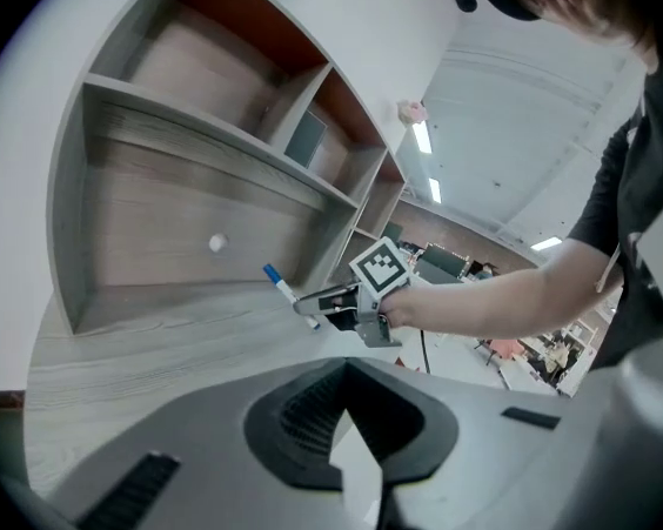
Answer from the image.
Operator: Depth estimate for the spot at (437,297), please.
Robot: about 22.1 cm
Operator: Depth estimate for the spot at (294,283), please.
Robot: about 66.3 cm
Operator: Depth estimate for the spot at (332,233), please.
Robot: about 62.2 cm
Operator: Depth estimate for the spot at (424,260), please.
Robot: about 184.2 cm
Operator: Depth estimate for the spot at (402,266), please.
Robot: about 21.6 cm
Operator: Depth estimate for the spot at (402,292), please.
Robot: about 23.4 cm
